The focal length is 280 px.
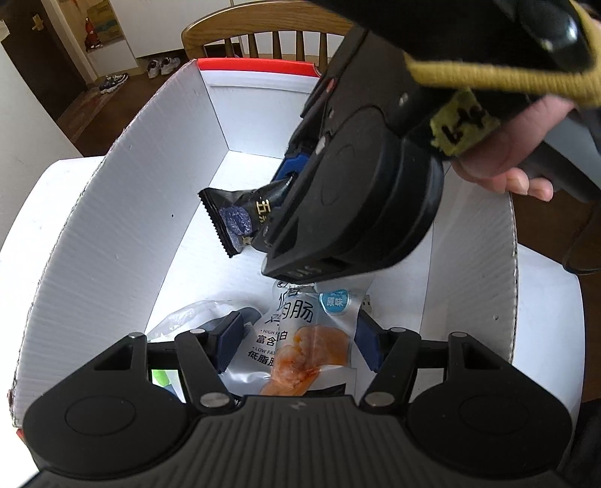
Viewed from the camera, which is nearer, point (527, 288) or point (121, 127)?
point (527, 288)

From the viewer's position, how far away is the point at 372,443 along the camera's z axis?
0.045m

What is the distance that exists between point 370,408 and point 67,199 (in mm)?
425

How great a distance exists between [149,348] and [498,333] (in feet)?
0.481

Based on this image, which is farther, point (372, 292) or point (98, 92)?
point (98, 92)

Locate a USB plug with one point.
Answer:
[367, 302]

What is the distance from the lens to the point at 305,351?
12.7 centimetres

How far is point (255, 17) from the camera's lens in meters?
0.460

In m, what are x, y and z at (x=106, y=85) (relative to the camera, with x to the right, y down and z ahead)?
(-1.705, -1.461, 1.736)

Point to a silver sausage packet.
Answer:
[300, 338]

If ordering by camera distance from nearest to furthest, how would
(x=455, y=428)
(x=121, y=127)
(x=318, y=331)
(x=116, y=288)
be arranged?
1. (x=455, y=428)
2. (x=318, y=331)
3. (x=116, y=288)
4. (x=121, y=127)

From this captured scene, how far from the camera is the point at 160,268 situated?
237 millimetres

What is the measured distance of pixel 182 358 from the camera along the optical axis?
0.078 m

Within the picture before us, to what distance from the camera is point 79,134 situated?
1.559m

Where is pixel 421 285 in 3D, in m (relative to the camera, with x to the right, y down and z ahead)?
(0.102, 0.030, 0.216)

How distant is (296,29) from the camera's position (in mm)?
482

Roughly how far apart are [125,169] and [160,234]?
0.074 m

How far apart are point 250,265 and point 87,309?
0.138 meters

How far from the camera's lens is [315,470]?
39mm
